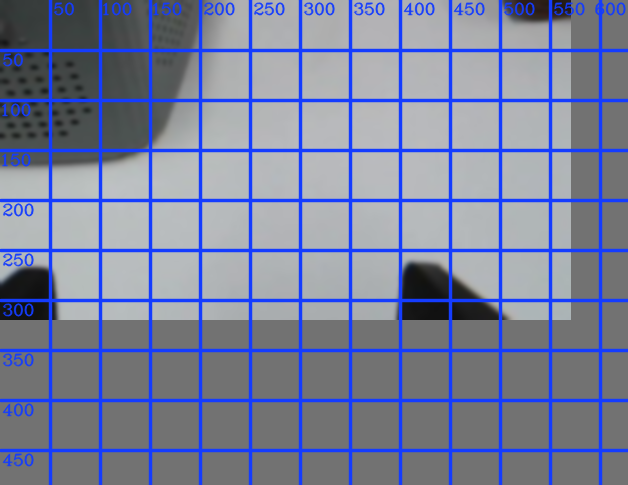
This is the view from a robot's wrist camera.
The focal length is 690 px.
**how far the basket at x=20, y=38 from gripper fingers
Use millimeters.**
290 mm

